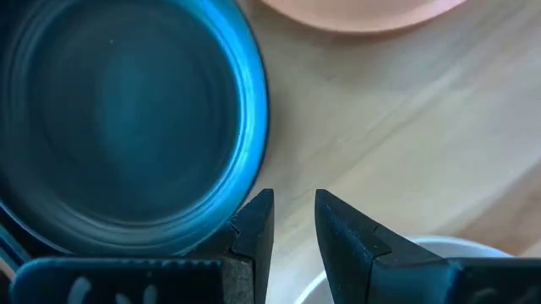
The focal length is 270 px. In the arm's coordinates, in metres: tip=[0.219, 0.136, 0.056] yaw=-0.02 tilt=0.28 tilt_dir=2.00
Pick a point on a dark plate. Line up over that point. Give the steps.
Dark plate: pixel (127, 118)
Spot straight below the gripper: (301, 172)
Gap right in the picture ~ -0.118 m
Gap up in the picture ~ 0.036 m
Picture right, in the arm's axes = (cos(yaw), sin(yaw)) = (cos(-0.02), sin(-0.02)) = (1.000, -0.020)
Picture up, in the arm's axes = (-sin(yaw), cos(yaw)) = (0.020, 1.000)
Move = gap right * picture right + gap up * picture up = -0.118 * (1.000, -0.020) + 0.036 * (0.020, 1.000) = (-0.117, 0.038) m
Target = tip + move = (0.219, 0.136) + (-0.117, 0.038) = (0.102, 0.174) m
Length of the move = sqrt((-0.117)**2 + 0.038**2) = 0.123 m
Already lined up (within 0.02 m)? 0.123 >= 0.02, so no
